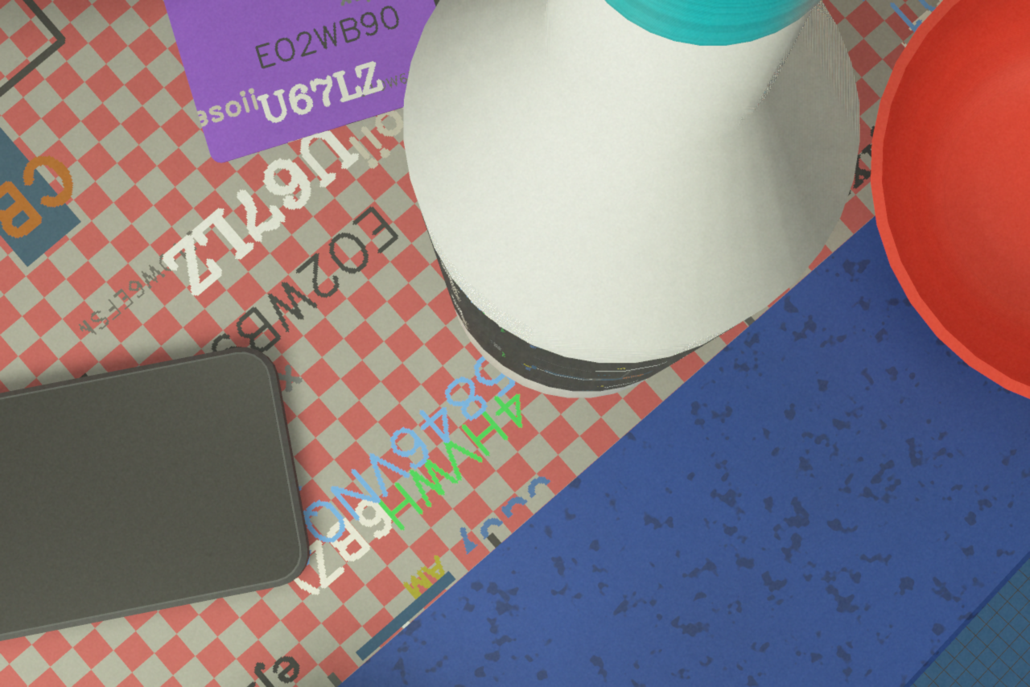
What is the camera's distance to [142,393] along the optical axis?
42.4 centimetres

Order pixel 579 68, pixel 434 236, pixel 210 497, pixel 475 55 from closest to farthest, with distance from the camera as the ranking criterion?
pixel 579 68
pixel 475 55
pixel 434 236
pixel 210 497

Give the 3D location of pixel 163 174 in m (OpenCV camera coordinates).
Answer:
(-0.102, -0.049, 0.437)

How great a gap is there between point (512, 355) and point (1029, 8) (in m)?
0.194

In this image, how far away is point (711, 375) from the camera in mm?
434

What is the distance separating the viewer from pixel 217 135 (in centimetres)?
43.7

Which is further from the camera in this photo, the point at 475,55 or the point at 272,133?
the point at 272,133

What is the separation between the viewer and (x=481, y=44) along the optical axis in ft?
0.722

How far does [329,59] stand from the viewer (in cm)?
43.9

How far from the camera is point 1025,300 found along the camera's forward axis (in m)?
0.431

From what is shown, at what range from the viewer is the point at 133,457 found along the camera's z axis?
1.386 ft

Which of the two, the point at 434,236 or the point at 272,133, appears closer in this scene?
the point at 434,236

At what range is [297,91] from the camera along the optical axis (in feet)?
1.438

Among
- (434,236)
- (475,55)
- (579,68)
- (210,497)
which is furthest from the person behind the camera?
(210,497)

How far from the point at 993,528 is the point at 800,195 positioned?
0.236 meters

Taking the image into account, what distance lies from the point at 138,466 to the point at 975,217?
249mm

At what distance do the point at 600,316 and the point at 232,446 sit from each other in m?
0.209

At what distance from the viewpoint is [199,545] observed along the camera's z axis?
42.1cm

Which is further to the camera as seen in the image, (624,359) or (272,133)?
(272,133)

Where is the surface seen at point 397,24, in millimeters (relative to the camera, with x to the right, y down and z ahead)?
(-34, -93, 440)

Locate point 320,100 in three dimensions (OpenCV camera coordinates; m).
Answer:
(-0.057, -0.071, 0.438)

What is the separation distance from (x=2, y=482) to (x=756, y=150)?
0.938 feet

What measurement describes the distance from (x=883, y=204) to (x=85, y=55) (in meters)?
0.231
